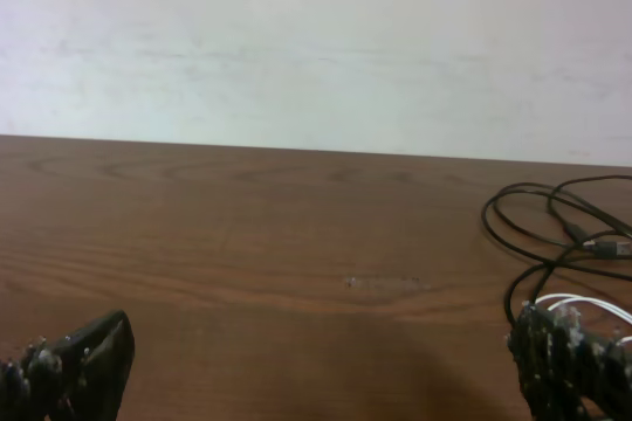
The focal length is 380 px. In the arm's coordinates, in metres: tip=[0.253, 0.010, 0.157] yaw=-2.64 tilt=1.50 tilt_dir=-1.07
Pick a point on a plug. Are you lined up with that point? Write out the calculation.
Plug: at (609, 247)
Spot straight below the gripper: below the image
Error right in the image ≈ 0.318 m
Error up in the image ≈ 0.276 m
Image right, in the arm's axes = (cos(yaw), sin(yaw)) = (cos(-2.64), sin(-2.64)) = (-0.877, -0.481)
Image up, in the arm's axes = (-sin(yaw), cos(yaw)) = (0.481, -0.877)
Move = error right × image right + error up × image up = 0.318 × (-0.877, -0.481) + 0.276 × (0.481, -0.877) = (-0.146, -0.395) m
Target = tip + move = (0.253, 0.010) + (-0.146, -0.395) = (0.107, -0.385) m
Length of the move = √((-0.146)² + (-0.395)²) = 0.421 m
Lined up (within 0.02 m)? 0.421 ≥ 0.02, so no
